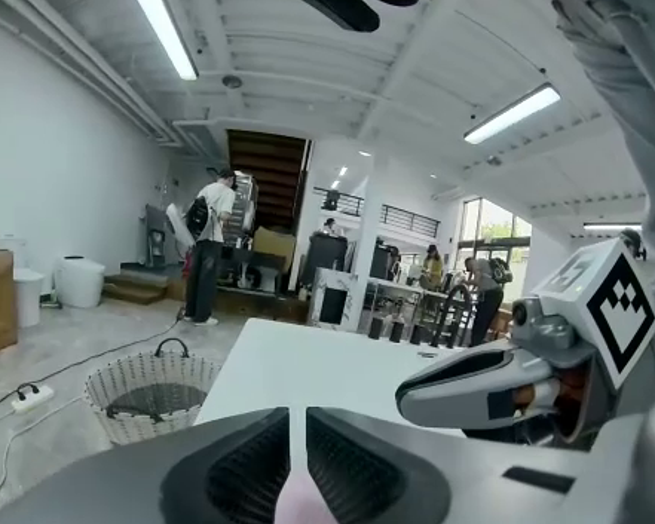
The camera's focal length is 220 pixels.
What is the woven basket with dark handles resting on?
It is resting on the grey floor next to the white table.
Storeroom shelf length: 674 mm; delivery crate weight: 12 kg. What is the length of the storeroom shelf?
The storeroom shelf is 674 mm long.
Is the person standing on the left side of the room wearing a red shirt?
No, it's white.
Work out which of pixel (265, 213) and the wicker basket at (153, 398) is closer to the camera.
wicker basket at (153, 398)
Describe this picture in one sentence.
A wide-angle view from a gripper shows a bright, white-walled workshop with a white table, a robot arm carrying a black-and-white marker, a woven basket on the floor and several people in the background.
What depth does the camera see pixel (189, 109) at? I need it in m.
2.70
